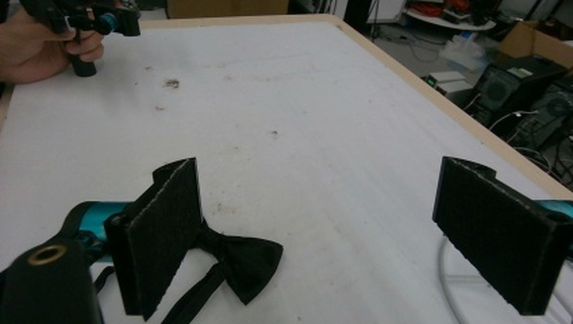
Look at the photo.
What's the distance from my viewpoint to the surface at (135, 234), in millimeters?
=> Around 64 millimeters.
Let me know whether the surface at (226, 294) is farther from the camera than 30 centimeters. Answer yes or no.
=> No.
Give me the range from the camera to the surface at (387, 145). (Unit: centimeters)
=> Around 34.0 centimeters.
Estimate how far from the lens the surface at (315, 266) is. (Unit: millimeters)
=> Around 226 millimeters.
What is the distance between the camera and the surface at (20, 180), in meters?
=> Around 0.248 meters.
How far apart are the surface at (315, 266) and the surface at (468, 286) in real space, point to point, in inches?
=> Around 4.8 inches.
